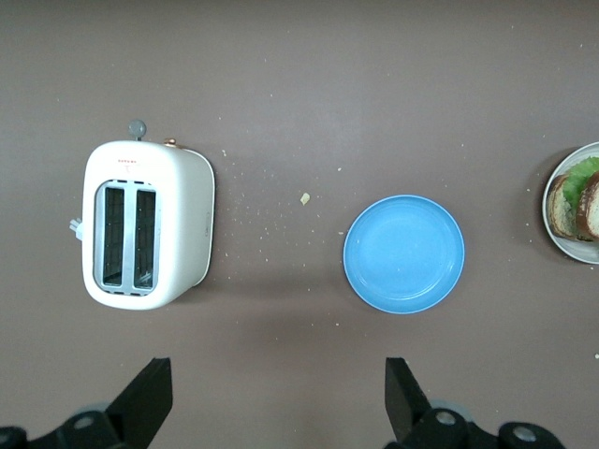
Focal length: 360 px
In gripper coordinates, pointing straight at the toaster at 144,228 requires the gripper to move up.
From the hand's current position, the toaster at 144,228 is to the left.
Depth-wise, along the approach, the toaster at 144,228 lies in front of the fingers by 335 millimeters.
